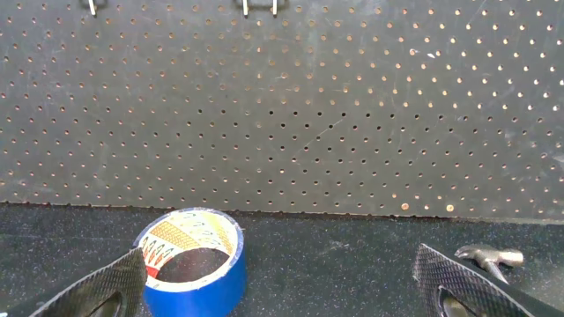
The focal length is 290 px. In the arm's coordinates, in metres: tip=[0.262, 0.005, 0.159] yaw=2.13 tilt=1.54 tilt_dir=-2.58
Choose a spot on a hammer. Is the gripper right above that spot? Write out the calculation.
Hammer: pixel (491, 256)
Where the gripper would land: below the image
Gap right in the image ≈ 0.190 m
Gap up in the image ≈ 0.113 m
Image right, in the arm's axes = (cos(yaw), sin(yaw)) = (cos(2.13), sin(2.13)) = (-0.531, 0.848)
Image up, in the arm's axes = (-sin(yaw), cos(yaw)) = (-0.848, -0.531)
Move = gap right × image right + gap up × image up = 0.190 × (-0.531, 0.848) + 0.113 × (-0.848, -0.531) = (-0.197, 0.101) m
Goal = tip + move = (0.262, 0.005) + (-0.197, 0.101) = (0.065, 0.106) m
Distance to move = √((-0.197)² + 0.101²) = 0.221 m
Lined up (within 0.02 m)? 0.221 ≥ 0.02, so no
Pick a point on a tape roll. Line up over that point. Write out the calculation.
Tape roll: pixel (195, 265)
Where the gripper would land: below the image
Gap right in the image ≈ -0.082 m
Gap up in the image ≈ 0.115 m
Image right, in the arm's axes = (cos(yaw), sin(yaw)) = (cos(2.13), sin(2.13)) = (-0.531, 0.848)
Image up, in the arm's axes = (-sin(yaw), cos(yaw)) = (-0.848, -0.531)
Move = gap right × image right + gap up × image up = -0.082 × (-0.531, 0.848) + 0.115 × (-0.848, -0.531) = (-0.054, -0.131) m
Goal = tip + move = (0.262, 0.005) + (-0.054, -0.131) = (0.208, -0.126) m
Distance to move = √((-0.054)² + (-0.131)²) = 0.142 m
Lined up already (within 0.02 m)? 0.142 ≥ 0.02, so no
